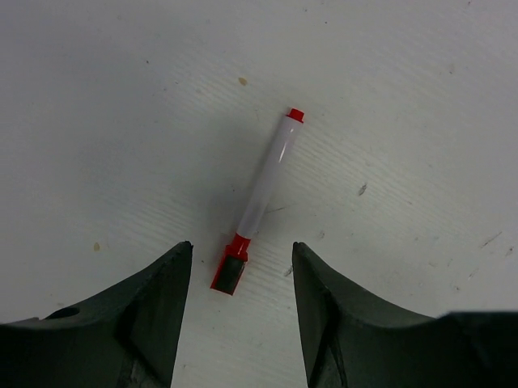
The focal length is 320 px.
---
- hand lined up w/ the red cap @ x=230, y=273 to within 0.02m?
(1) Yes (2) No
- (2)
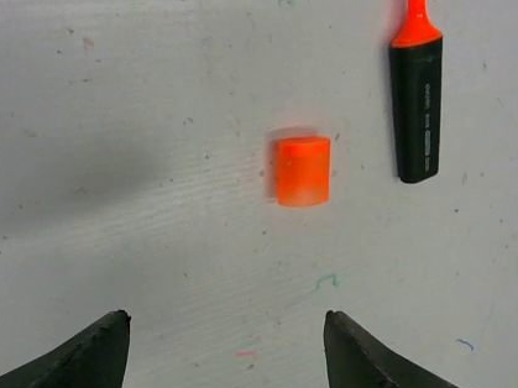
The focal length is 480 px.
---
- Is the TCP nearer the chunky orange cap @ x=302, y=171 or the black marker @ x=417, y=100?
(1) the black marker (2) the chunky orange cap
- (2)
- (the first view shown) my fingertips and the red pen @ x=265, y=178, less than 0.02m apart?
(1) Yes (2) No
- (2)
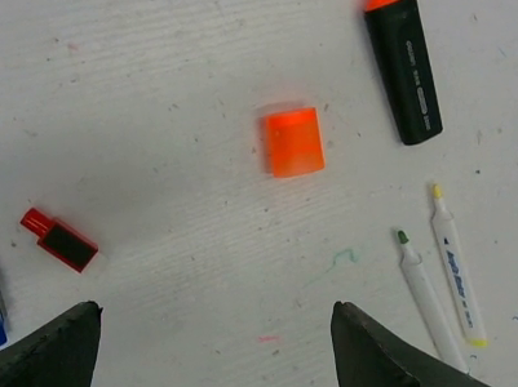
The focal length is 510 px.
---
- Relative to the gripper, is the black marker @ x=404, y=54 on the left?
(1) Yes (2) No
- (2)
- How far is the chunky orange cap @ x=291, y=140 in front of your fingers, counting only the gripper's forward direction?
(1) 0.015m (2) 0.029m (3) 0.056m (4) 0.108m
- (4)
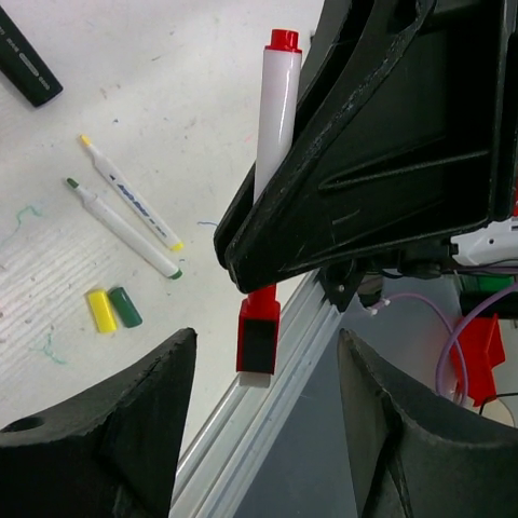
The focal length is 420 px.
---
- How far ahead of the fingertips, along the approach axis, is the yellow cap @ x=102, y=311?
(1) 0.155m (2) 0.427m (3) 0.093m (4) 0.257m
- (3)
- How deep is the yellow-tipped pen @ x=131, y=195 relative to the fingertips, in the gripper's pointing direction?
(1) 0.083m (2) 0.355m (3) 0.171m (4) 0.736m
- (3)
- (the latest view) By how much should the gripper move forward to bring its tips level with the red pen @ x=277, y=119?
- 0.021m.
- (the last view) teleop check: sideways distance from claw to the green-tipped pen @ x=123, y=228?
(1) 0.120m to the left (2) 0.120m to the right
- (1)
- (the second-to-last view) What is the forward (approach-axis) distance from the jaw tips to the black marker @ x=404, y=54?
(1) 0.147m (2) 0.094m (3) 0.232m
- (1)
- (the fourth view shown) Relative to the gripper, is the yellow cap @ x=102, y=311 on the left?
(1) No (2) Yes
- (2)
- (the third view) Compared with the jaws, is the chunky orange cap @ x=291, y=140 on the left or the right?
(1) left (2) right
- (2)
